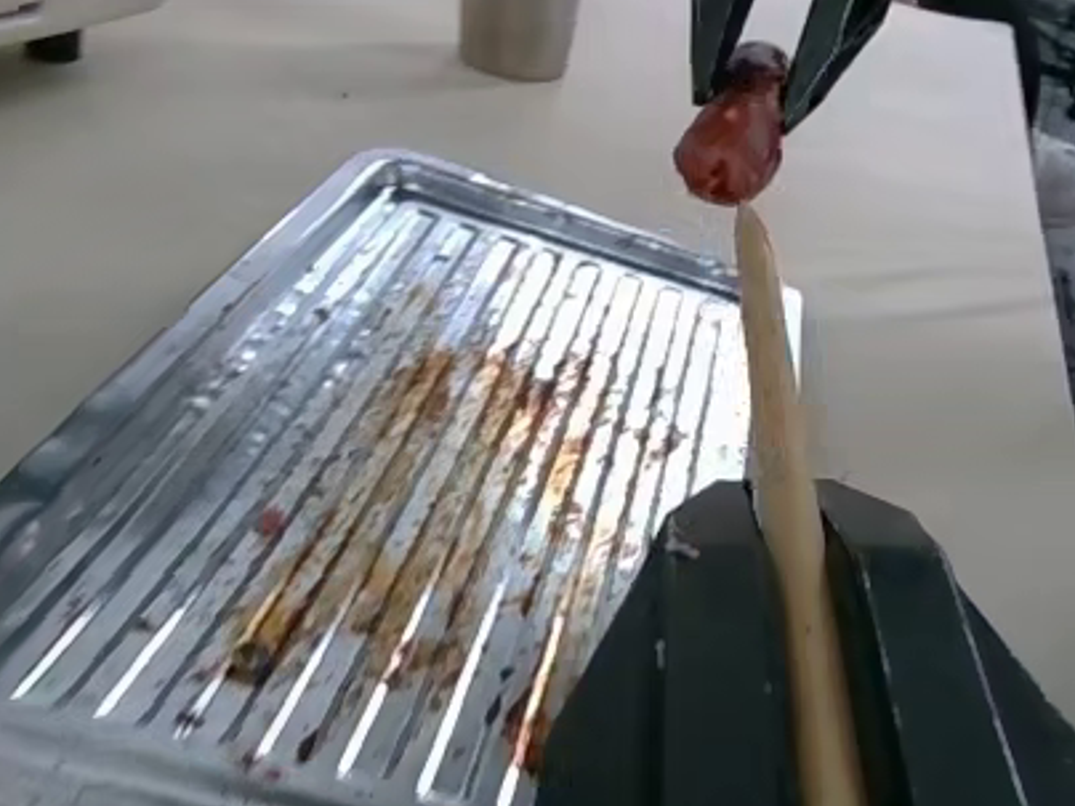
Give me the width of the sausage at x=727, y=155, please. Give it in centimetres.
About 1.7 centimetres across.
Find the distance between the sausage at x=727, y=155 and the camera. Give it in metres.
Around 0.198 metres.
